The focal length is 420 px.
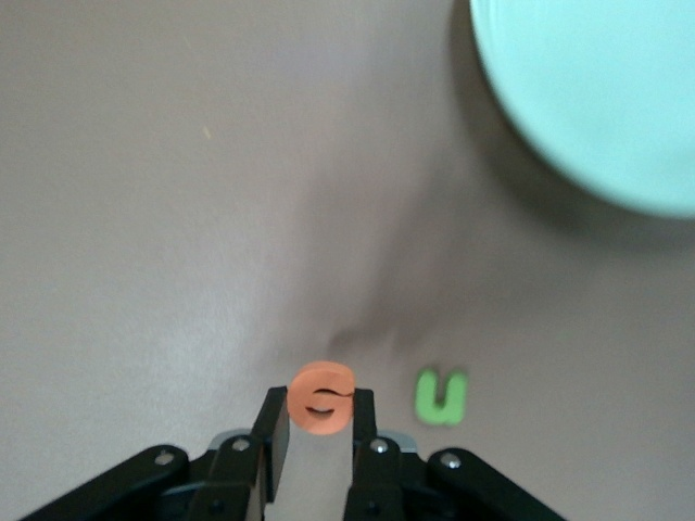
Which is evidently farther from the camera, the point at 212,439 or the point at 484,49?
the point at 212,439

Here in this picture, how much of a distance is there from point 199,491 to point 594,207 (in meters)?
0.208

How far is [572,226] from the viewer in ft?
0.681

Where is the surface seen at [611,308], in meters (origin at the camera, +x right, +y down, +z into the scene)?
(0.132, 0.023, 0.210)

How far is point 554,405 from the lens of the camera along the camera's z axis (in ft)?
0.695

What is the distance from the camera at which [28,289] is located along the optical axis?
20.6 centimetres

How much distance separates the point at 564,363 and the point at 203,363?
0.594 ft

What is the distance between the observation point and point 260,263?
0.680ft

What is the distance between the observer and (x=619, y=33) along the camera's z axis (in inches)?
7.78

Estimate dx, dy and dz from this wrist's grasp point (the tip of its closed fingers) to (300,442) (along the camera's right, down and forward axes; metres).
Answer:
(-0.014, 0.031, 0.047)

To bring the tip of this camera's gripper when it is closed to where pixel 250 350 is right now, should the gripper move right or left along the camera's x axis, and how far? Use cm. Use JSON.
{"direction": "left", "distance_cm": 3.9}

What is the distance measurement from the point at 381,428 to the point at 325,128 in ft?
0.498

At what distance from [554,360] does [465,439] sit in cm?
6.0

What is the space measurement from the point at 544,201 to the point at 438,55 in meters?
0.088

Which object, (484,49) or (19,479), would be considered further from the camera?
(19,479)

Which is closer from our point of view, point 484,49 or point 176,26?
point 484,49

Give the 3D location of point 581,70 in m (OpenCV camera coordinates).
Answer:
(0.109, -0.091, 0.197)

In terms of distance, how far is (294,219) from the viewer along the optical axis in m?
0.207

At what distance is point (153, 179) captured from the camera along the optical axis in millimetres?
205

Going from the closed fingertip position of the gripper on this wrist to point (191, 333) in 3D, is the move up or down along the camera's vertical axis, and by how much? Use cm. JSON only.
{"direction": "up", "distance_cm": 2.4}

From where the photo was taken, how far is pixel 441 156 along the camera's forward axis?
0.205 meters

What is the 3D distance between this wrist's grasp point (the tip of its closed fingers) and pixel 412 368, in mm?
63

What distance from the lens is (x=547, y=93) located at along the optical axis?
0.637ft

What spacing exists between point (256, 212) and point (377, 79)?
87 mm

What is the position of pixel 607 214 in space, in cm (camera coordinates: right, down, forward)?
(12.8, -2.4, 20.7)
